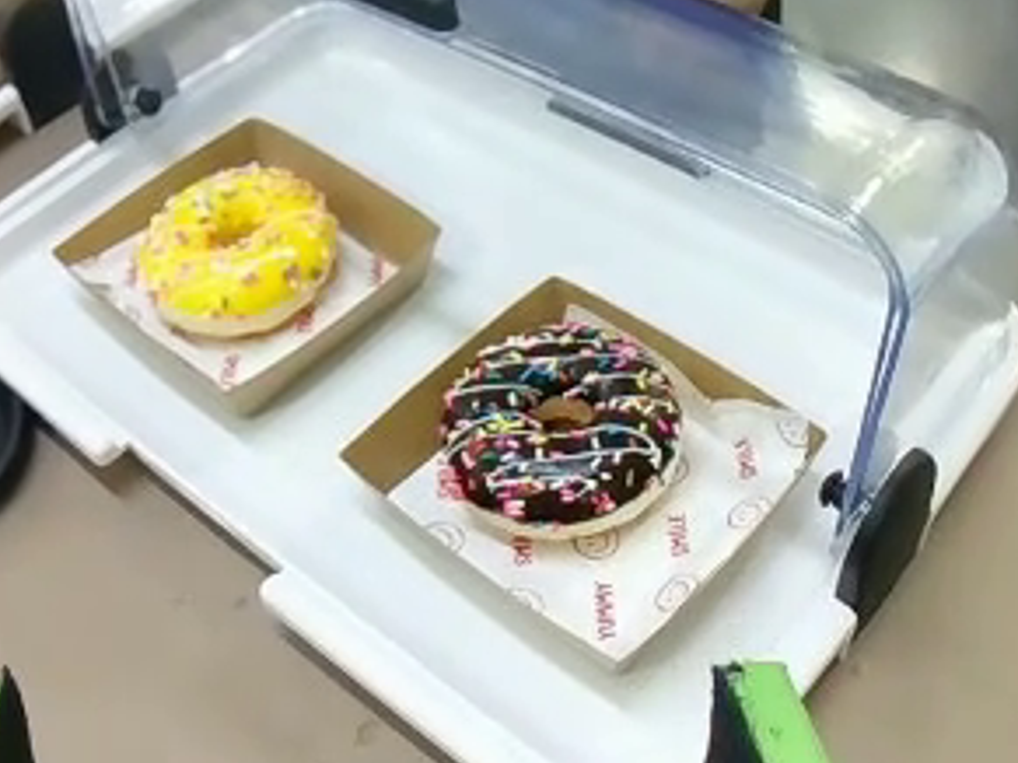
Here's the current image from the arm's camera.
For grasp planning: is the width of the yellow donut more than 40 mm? Yes.
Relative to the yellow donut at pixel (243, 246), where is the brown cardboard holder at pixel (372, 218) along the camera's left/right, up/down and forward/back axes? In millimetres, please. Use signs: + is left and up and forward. (-57, +14, +28)
